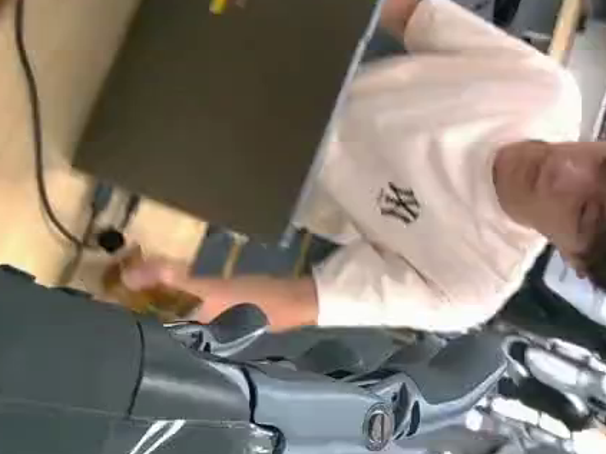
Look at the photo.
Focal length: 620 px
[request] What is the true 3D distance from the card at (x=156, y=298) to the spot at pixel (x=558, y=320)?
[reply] about 1708 millimetres
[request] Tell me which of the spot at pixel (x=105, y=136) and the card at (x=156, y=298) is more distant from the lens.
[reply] the card at (x=156, y=298)
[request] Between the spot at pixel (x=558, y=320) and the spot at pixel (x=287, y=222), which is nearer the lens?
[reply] the spot at pixel (x=287, y=222)
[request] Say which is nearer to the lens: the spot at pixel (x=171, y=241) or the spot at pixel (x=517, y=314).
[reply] the spot at pixel (x=171, y=241)
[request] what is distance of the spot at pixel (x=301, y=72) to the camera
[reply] about 375 millimetres
